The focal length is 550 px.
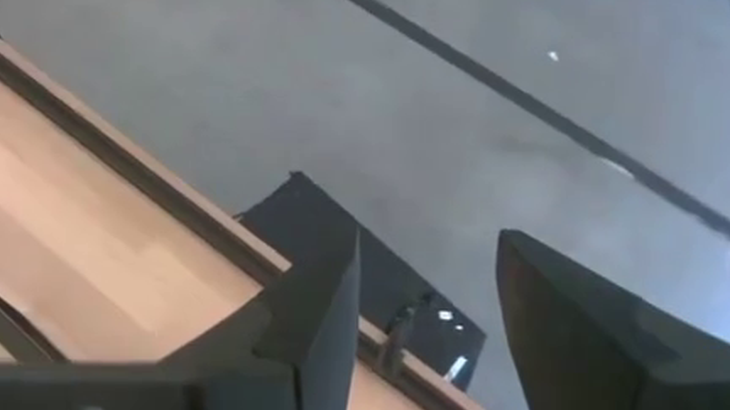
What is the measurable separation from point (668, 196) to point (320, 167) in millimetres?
1127

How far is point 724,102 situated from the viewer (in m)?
2.02

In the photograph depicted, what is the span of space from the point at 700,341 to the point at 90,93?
5.752 ft

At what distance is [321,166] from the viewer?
1585 millimetres

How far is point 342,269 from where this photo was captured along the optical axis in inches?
3.40

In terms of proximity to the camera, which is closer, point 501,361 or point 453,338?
point 453,338

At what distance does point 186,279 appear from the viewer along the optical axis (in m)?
0.54

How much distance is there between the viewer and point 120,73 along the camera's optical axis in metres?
1.62

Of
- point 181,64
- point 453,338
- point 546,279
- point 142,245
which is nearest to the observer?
point 546,279

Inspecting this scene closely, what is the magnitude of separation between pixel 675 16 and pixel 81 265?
8.007ft

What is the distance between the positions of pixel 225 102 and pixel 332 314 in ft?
5.39

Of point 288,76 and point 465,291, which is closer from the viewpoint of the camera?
point 465,291

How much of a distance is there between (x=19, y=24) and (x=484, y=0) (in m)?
1.58

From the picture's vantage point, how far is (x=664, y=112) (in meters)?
1.94

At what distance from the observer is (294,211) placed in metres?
0.97

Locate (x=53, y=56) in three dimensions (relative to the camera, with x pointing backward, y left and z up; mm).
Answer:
(-1610, 926, 442)

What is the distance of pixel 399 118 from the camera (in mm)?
1712

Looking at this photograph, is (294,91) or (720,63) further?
(720,63)

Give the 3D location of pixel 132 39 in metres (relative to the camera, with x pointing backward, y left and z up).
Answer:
(-1.687, 0.723, 0.516)

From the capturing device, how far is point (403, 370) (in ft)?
1.71

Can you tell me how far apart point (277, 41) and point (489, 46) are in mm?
747

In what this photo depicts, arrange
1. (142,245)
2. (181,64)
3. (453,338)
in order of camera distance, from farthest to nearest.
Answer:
1. (181,64)
2. (453,338)
3. (142,245)

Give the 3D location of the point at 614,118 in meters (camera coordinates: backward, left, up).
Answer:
(-1.874, -0.865, 0.300)
